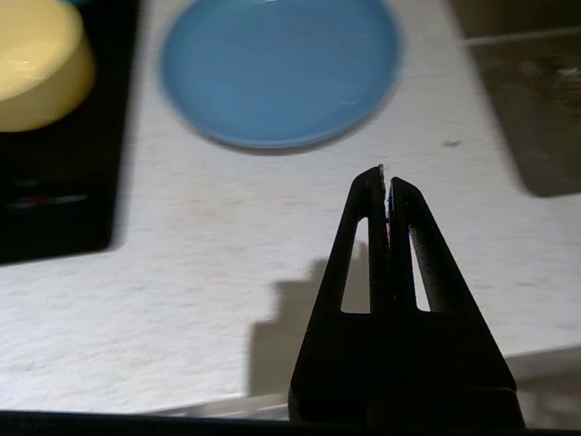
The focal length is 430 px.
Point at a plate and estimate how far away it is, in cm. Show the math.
Position in the image: (279, 58)
Edges: (161, 58), (399, 58)
Apparent size = 399 − 161 = 238 px
True size ≈ 20.3 cm
Distance from the camera = focal length × true size / apparent size = 430 × 20.3 / 238 = 36.7 cm
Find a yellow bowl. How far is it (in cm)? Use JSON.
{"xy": [2, 58], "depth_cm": 36.1}
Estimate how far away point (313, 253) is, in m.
0.290
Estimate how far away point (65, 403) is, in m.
0.248
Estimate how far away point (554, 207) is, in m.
0.304
